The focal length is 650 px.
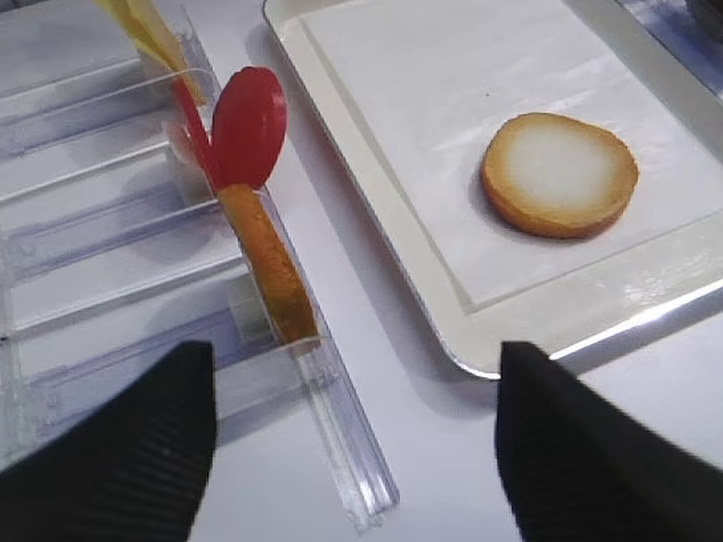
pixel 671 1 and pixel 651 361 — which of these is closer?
pixel 651 361

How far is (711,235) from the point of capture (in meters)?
0.41

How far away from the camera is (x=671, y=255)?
0.41 metres

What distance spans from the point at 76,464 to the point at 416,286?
308 millimetres

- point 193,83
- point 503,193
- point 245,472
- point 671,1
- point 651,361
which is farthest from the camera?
point 671,1

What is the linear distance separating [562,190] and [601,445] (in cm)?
35.7

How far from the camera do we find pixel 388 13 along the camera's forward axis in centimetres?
52.9

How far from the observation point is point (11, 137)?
1.559 ft

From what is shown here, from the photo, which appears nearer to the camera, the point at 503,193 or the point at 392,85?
the point at 503,193

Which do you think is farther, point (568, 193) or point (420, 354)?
point (568, 193)

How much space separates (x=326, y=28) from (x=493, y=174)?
0.20 meters

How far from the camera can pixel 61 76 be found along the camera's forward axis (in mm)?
506

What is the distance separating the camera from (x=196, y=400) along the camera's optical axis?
0.353 feet

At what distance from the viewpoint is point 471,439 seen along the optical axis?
0.36 meters

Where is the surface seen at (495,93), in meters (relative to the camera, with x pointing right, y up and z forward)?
(0.099, 0.132, 0.480)

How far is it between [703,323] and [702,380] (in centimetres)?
3.6

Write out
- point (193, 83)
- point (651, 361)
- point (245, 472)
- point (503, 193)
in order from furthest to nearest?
point (193, 83) → point (503, 193) → point (651, 361) → point (245, 472)

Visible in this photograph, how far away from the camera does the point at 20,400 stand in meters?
0.37

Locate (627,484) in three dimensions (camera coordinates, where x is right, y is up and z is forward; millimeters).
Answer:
(29, -23, 73)

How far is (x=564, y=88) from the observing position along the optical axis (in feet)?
1.57

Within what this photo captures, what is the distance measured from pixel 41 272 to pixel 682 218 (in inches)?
16.15

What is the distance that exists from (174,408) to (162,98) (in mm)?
439

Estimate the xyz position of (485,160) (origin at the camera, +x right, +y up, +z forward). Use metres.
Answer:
(0.082, 0.074, 0.430)
